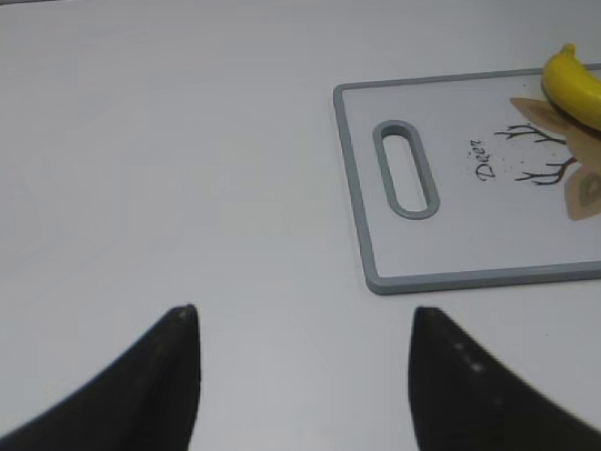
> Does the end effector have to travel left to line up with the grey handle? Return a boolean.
false
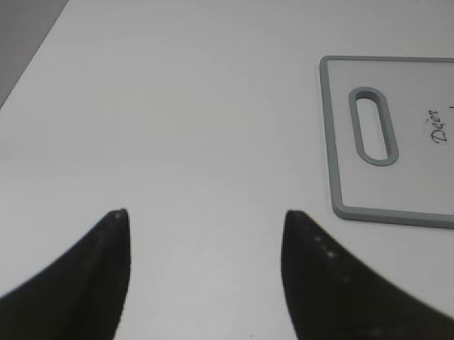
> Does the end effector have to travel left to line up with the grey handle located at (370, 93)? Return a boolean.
false
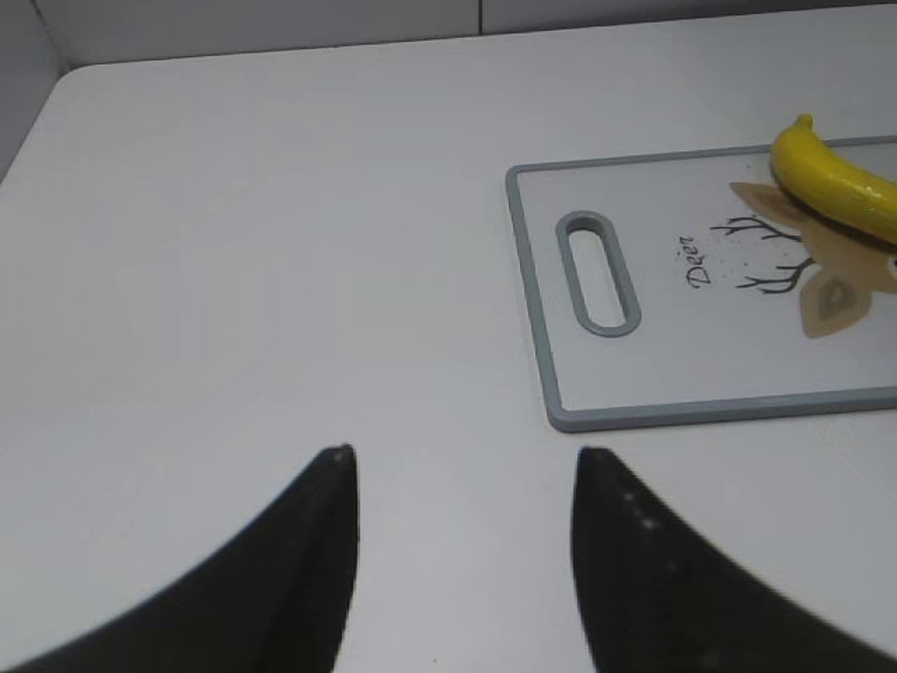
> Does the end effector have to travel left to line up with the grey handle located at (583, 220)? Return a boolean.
false
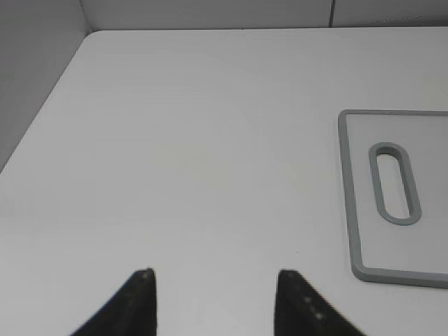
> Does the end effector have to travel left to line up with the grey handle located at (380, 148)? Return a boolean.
false
